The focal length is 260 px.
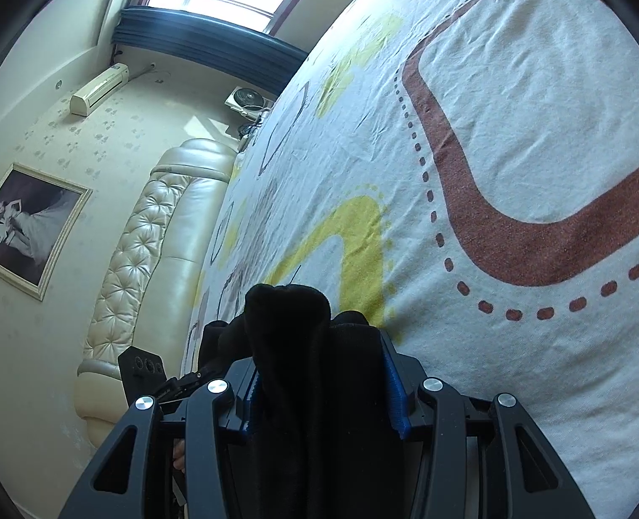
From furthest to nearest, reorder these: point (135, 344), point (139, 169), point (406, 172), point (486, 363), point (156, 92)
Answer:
1. point (156, 92)
2. point (139, 169)
3. point (135, 344)
4. point (406, 172)
5. point (486, 363)

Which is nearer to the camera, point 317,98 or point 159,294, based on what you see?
point 317,98

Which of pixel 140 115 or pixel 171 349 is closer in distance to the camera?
pixel 171 349

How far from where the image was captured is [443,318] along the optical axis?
0.08 m

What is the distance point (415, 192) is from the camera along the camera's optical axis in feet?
0.37

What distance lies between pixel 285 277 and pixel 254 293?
0.465ft

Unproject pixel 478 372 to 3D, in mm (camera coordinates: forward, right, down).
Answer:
(63, 49, 34)

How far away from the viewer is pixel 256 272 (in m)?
0.32

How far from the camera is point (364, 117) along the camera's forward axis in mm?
197

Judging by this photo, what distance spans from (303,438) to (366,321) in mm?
57

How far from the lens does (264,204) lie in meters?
0.42

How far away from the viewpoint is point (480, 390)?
0.197ft

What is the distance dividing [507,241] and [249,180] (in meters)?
0.74

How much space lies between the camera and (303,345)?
3.47 inches

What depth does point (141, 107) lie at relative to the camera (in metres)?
1.60

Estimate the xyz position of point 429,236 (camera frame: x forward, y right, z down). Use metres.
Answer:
(0.099, 0.045, -0.010)

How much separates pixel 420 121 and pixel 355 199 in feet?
0.21

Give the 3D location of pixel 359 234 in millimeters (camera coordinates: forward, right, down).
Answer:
(145, 22, -14)

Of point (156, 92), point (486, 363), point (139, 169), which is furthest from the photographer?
point (156, 92)

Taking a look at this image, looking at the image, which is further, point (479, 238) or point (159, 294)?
point (159, 294)

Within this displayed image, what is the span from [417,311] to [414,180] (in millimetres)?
64

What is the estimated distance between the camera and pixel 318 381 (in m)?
0.08

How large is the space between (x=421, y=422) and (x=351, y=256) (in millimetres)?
101
